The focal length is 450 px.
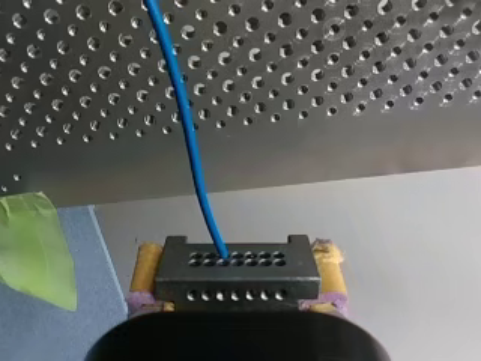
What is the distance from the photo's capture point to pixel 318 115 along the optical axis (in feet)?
1.06

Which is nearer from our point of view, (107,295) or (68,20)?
(68,20)

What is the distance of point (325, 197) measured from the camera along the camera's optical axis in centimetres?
39.1

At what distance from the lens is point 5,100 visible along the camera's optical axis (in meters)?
0.31

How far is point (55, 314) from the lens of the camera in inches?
19.08

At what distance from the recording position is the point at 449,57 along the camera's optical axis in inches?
11.69

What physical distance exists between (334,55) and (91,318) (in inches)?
14.75

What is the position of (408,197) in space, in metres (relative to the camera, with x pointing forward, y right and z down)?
(0.391, 0.144, 0.015)

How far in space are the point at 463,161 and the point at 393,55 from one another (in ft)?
0.38

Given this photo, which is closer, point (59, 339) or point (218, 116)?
point (218, 116)

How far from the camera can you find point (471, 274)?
18.69 inches

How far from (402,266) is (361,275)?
0.134 feet

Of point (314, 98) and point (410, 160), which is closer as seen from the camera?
point (314, 98)

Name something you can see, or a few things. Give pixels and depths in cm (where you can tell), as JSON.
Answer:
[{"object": "perforated table", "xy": [364, 81], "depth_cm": 31.1}, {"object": "connector", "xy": [238, 273]}]

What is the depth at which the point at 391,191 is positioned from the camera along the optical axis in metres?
0.39

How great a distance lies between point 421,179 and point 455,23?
138mm

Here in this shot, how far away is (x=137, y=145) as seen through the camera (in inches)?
13.36

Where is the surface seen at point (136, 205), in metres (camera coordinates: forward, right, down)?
(0.419, -0.097, 0.023)
